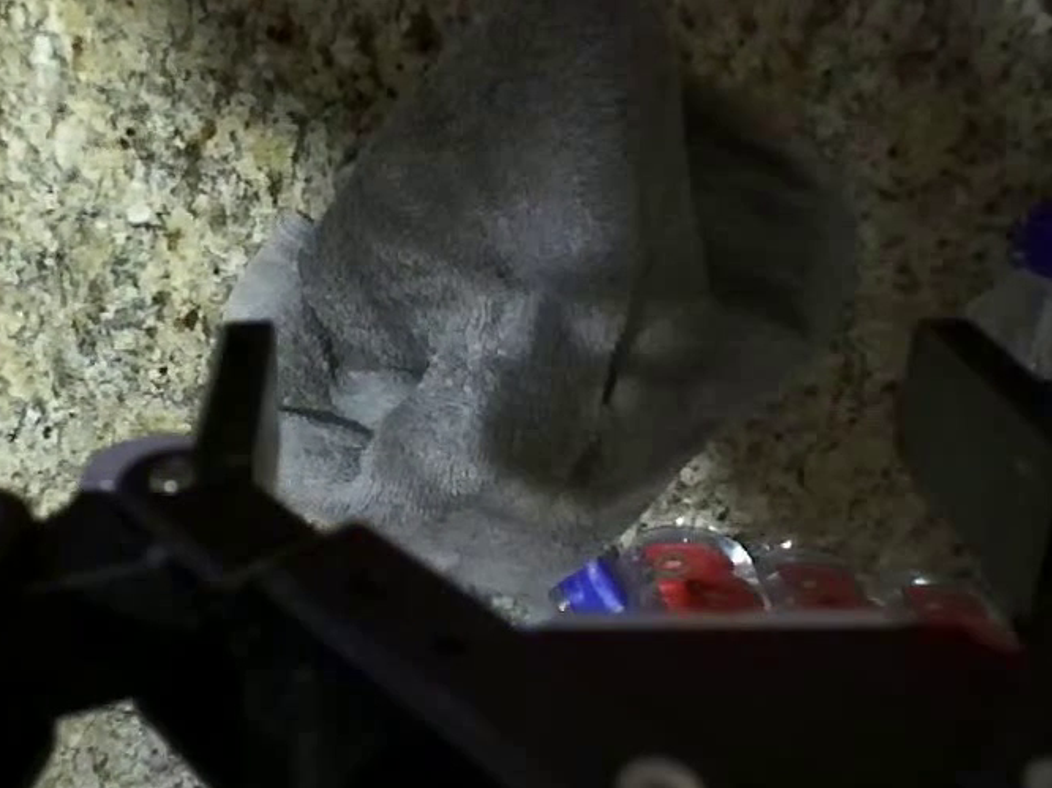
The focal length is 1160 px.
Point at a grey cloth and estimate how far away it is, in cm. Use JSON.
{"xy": [559, 286], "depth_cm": 37.0}
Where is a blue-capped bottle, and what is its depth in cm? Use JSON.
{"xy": [1051, 310], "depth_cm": 46.6}
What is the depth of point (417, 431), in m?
0.388
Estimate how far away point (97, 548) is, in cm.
11.3
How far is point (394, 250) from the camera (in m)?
0.397
